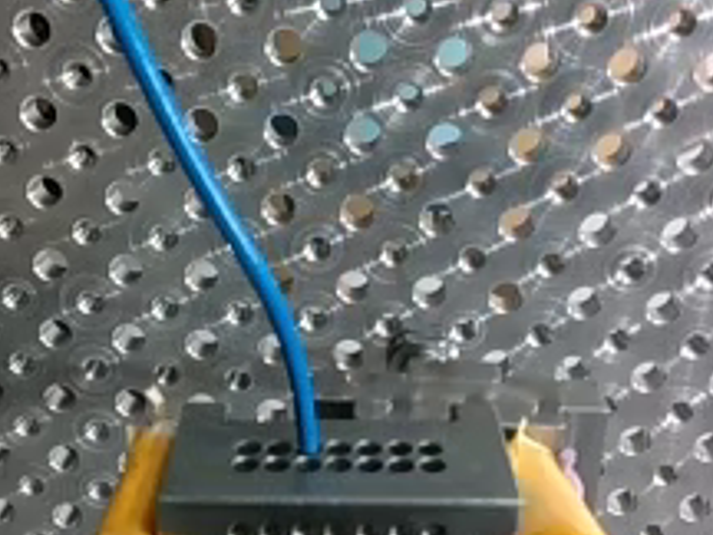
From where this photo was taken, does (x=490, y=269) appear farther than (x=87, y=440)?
No

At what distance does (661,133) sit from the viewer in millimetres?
244

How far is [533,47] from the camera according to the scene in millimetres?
237

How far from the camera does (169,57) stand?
0.240 m

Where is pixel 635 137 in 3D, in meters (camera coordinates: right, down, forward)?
(0.067, -0.031, 0.244)

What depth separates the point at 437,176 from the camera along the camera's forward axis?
9.81 inches

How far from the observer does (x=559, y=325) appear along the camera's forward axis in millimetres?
263

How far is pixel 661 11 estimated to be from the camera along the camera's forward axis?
233mm

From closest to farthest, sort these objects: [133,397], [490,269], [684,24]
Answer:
[684,24], [490,269], [133,397]

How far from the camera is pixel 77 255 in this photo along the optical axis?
26.0cm

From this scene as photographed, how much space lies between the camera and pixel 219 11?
0.236m

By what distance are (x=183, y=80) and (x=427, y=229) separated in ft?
0.233

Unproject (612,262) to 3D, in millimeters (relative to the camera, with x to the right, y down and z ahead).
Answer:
(65, -1, 256)

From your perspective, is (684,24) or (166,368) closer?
(684,24)

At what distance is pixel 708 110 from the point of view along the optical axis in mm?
242

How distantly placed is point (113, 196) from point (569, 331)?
124 mm

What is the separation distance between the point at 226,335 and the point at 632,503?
126mm

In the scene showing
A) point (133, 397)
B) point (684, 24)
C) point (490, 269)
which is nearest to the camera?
point (684, 24)

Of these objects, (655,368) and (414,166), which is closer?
(414,166)

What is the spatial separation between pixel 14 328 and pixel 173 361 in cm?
4.4

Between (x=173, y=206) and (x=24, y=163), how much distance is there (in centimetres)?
3.8

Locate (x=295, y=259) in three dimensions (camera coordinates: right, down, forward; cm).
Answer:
(-1.6, -0.2, 25.8)

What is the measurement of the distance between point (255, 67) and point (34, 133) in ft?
0.191
